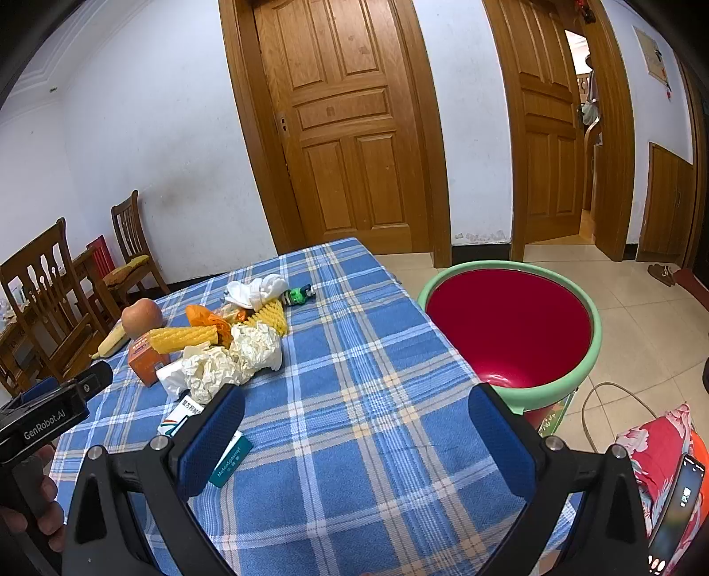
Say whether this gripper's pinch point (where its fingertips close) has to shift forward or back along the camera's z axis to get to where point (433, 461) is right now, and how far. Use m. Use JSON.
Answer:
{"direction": "forward", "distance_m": 0.027}

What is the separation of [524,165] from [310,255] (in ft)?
4.098

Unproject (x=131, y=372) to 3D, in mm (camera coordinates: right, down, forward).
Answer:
(-320, 93, 283)

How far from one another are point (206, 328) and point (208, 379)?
7.1 cm

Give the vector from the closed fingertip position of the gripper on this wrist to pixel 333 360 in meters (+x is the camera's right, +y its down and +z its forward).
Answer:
(-0.022, 0.013, 0.126)

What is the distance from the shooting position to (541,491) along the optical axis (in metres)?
0.044

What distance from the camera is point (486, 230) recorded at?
4.226 feet

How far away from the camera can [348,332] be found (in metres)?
0.286

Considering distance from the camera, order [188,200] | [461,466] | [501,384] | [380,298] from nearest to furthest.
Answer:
1. [461,466]
2. [380,298]
3. [501,384]
4. [188,200]

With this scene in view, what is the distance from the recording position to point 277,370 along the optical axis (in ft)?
0.837

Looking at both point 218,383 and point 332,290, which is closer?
point 218,383

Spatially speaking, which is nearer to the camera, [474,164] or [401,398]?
[401,398]

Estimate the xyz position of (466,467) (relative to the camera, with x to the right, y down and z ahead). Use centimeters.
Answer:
(7.3, 10.5, 14.7)

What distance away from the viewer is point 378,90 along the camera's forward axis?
3.609ft

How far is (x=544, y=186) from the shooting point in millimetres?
1323

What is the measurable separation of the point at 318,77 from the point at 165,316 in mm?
1470

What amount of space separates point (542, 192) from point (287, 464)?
1.932m

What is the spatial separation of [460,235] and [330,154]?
0.855m

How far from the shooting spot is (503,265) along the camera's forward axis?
37.3 cm

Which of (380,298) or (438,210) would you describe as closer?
(380,298)

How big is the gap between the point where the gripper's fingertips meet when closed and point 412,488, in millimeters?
88

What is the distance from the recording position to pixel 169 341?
23.3cm

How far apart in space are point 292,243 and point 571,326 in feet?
4.832

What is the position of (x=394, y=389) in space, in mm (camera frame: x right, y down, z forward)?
(32, 67, 215)

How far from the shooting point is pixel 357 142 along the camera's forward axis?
1.311 meters

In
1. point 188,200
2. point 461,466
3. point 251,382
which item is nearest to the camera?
point 461,466

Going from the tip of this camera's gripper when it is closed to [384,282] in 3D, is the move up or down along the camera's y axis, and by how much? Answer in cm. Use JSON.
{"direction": "up", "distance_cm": 7.1}
